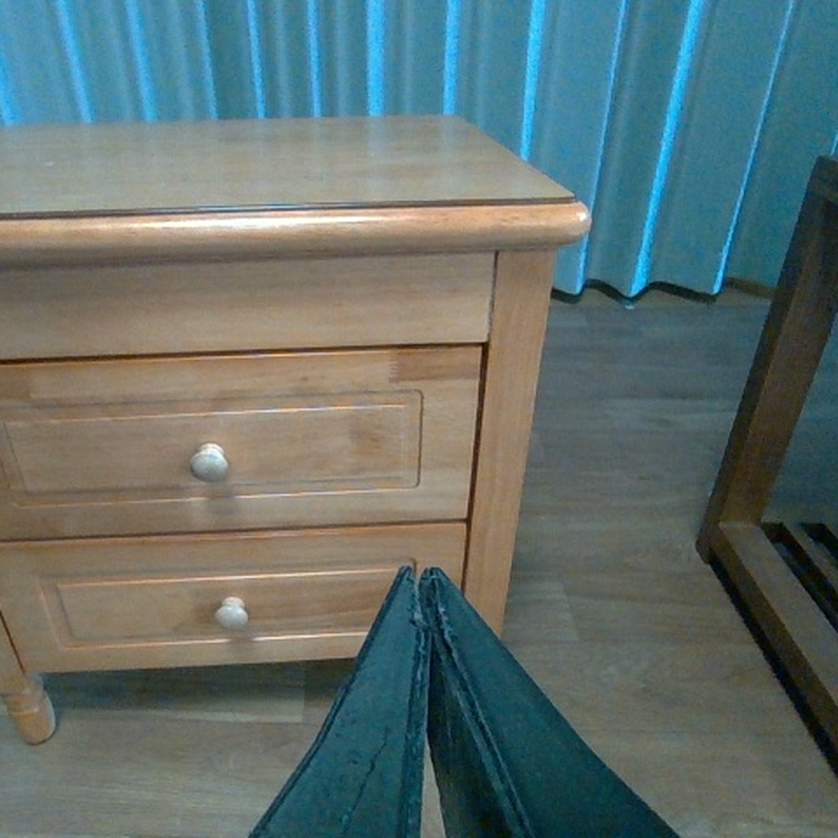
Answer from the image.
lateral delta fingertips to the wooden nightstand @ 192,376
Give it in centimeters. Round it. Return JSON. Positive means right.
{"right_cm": -11}
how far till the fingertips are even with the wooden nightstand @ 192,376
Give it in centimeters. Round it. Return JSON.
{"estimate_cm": 33}
